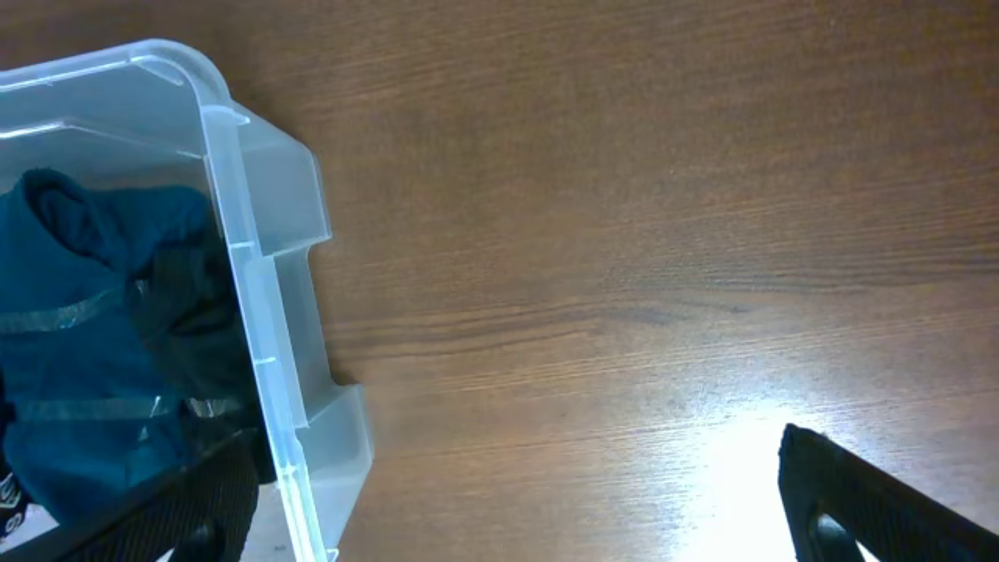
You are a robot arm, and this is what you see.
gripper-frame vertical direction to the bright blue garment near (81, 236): down
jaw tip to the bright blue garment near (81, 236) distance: 29 cm
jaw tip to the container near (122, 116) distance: 27 cm
